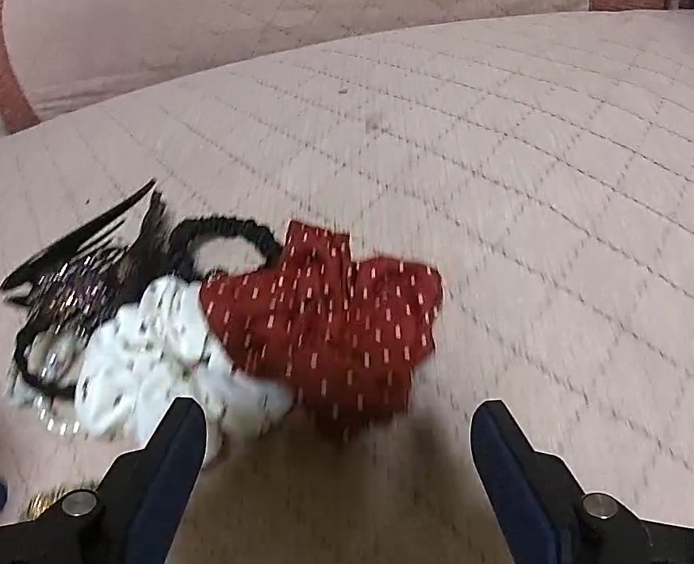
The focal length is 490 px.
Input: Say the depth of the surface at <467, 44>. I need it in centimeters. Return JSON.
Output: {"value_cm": 33.8}
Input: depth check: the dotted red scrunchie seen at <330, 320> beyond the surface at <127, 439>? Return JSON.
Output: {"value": false}
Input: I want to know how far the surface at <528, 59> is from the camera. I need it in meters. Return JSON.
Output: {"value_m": 0.306}
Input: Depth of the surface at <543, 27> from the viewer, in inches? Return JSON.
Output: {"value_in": 13.5}
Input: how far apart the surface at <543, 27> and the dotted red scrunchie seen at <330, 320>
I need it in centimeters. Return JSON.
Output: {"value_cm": 33.9}
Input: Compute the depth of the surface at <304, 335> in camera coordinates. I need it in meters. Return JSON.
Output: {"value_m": 0.148}
